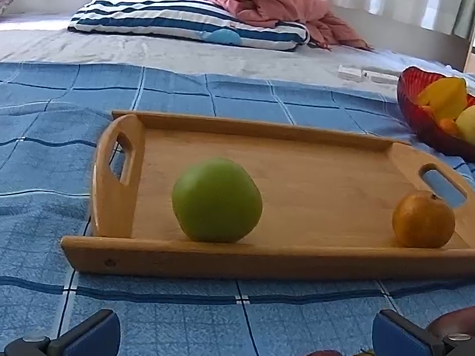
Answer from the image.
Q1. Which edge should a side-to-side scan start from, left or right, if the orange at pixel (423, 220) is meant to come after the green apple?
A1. Left.

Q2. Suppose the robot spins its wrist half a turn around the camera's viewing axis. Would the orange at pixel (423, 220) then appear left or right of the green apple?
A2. Left.

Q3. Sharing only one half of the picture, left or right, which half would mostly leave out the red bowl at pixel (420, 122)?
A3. Left.

